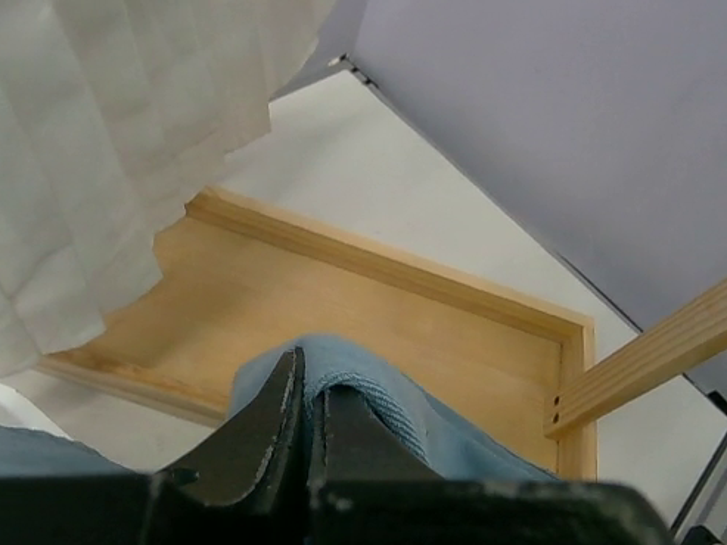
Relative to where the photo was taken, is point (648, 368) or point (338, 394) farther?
point (648, 368)

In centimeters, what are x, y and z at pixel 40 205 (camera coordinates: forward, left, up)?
(29.8, 17.0, 3.5)

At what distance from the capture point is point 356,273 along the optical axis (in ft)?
2.194

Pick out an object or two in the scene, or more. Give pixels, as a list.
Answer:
- denim (459, 426)

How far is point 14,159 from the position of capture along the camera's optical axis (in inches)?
10.35

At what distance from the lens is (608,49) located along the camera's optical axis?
663 mm

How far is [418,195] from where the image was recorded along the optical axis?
77.6 cm

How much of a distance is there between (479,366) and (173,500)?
24.99 inches

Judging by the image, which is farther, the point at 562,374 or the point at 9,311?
the point at 562,374

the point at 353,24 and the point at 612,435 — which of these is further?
the point at 353,24

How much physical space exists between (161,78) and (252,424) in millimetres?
306

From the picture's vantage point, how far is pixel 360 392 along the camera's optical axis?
0.364ft

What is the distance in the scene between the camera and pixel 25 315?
362mm

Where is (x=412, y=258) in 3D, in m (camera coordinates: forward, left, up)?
(0.647, -0.053, 0.015)

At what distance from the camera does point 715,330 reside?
432mm

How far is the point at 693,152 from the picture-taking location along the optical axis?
657mm

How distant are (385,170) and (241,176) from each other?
19.5 cm

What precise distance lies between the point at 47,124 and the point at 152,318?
330 millimetres
